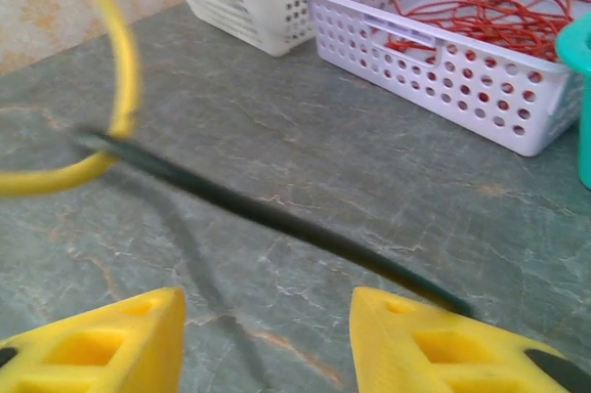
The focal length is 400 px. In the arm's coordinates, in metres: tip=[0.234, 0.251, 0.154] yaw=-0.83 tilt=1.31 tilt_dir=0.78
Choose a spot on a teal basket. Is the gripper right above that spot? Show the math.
Teal basket: at (574, 41)
Going straight down, the gripper lands: below the picture
Gap right in the picture ≈ 0.160 m
Gap up in the picture ≈ 0.152 m
Picture right, in the arm's axes = (cos(yaw), sin(yaw)) = (cos(-0.83), sin(-0.83)) = (0.675, -0.738)
Picture up, in the arm's axes = (-sin(yaw), cos(yaw)) = (0.738, 0.675)
Move = gap right · picture right + gap up · picture up = 0.160 · (0.675, -0.738) + 0.152 · (0.738, 0.675) = (0.220, -0.015) m
Goal = tip + move = (0.234, 0.251) + (0.220, -0.015) = (0.454, 0.236) m
Distance to move = √(0.220² + (-0.015)²) = 0.221 m
Lined up (within 0.02 m)? 0.221 ≥ 0.02, so no
